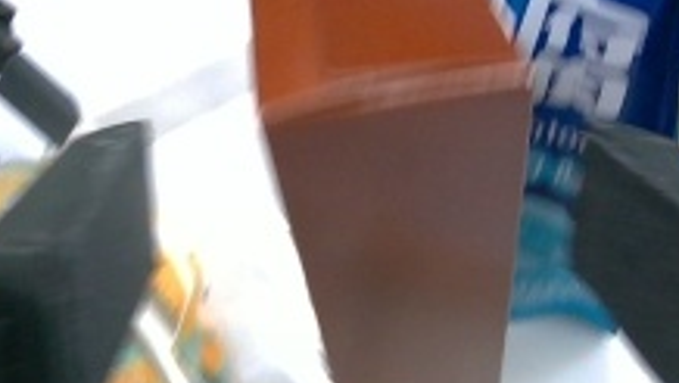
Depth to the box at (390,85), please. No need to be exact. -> 5 in
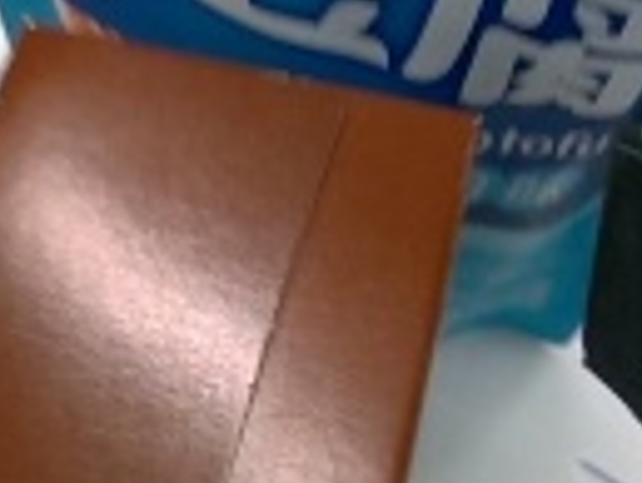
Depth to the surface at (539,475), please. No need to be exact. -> 11 in
